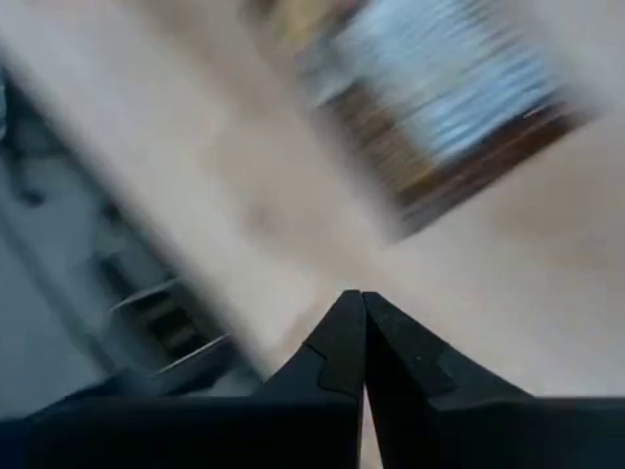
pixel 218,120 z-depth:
22.4 centimeters
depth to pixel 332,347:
7.2 centimeters
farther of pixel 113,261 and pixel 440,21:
Pixel 113,261
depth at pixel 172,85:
23.8 centimeters
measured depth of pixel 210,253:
24.3 centimeters
